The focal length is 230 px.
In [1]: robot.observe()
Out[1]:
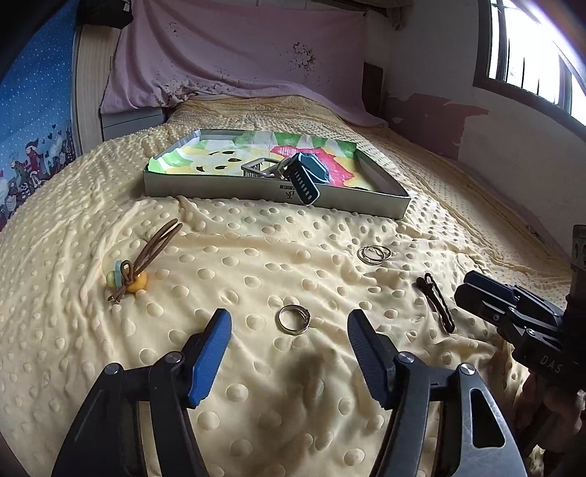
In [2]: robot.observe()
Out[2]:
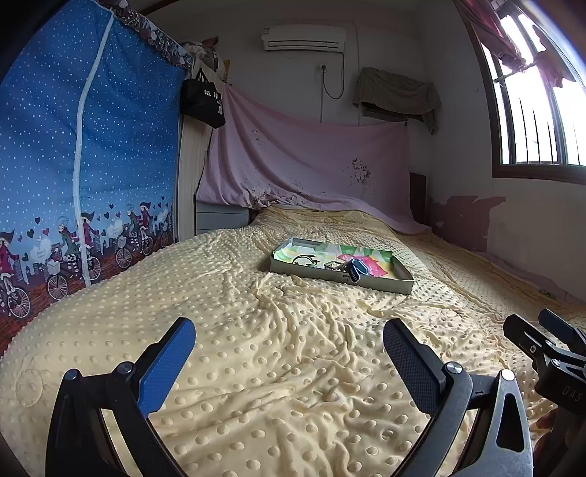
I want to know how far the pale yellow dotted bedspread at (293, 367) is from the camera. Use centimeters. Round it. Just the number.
25
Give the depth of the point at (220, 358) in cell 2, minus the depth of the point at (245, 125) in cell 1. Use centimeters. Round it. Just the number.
-35
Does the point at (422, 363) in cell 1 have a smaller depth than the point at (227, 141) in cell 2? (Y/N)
Y.
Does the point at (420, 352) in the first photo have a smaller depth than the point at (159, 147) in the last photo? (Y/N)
Y.
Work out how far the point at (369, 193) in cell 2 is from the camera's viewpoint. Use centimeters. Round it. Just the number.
175
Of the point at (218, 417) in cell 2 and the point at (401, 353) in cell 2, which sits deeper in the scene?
point at (218, 417) in cell 2
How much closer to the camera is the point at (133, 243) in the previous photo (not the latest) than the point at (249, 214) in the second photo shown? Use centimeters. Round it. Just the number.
143
